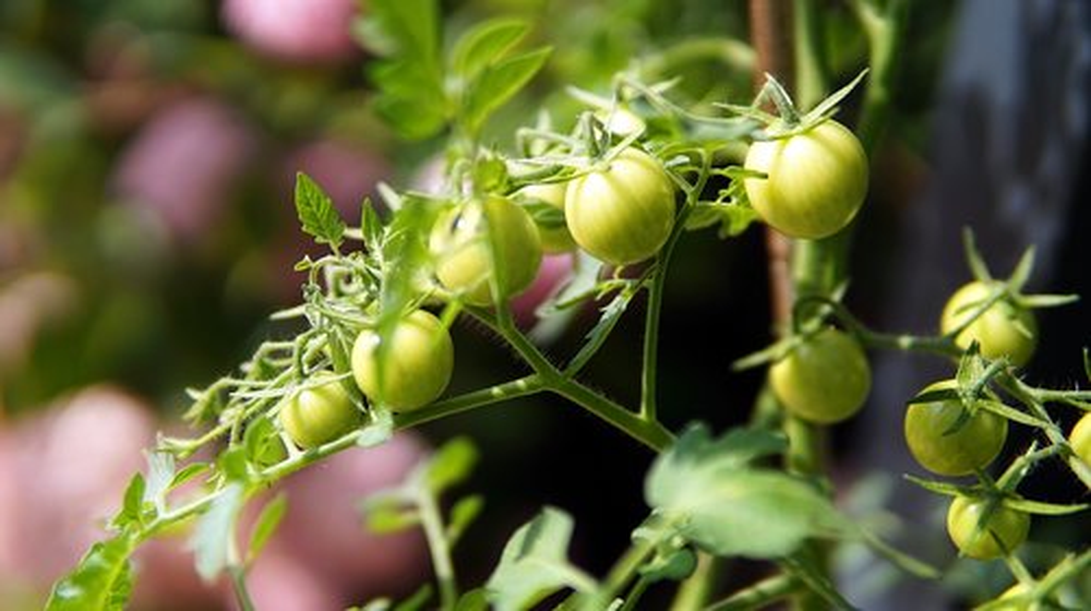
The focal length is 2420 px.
Report the depth value at the spot at pixel [607, 162]. A rough figure will do. -> Depth: 46 cm.
Work out which of the green leaf at [736, 498] and the spot at pixel [766, 18] is closer to the camera. -> The green leaf at [736, 498] is the nearer one.
how far the green leaf at [736, 498] from the green tomato at [808, 180]
A rough figure will do. -> I get 8 cm.
Please tell me the depth of the green tomato at [808, 180] as seen from the camera. A rough figure will do. -> 46 cm from the camera.
